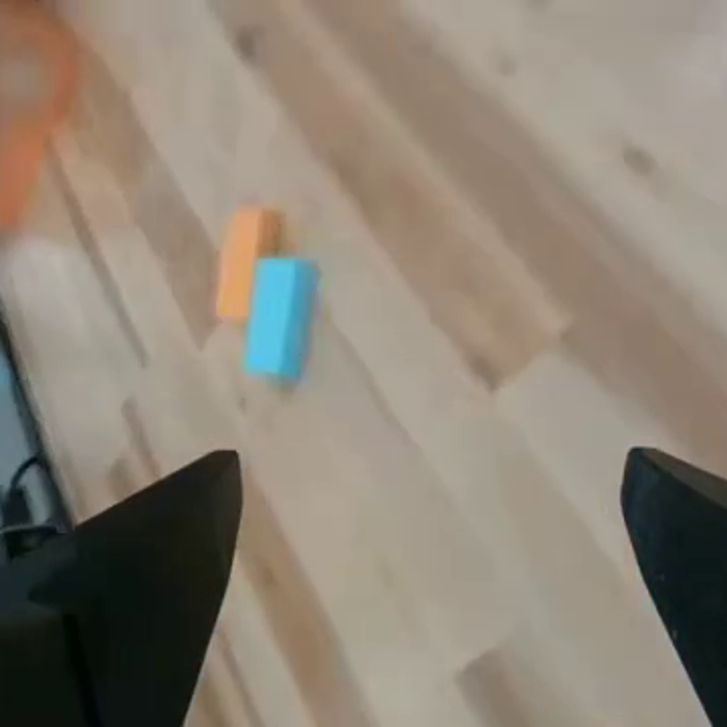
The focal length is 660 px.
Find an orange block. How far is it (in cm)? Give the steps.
Pixel: (255, 223)
Edge pixels: (228, 317), (261, 209)
Size in the image = √((261 − 228)² + (317 − 209)²) = 113 px
True size ≈ 6.1 cm
Distance from the camera = focal length × true size ÷ size in the image = 660 × 6.1 ÷ 113 = 35.6 cm
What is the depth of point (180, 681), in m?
0.082
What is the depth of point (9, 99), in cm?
50.1
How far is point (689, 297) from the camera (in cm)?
22.6
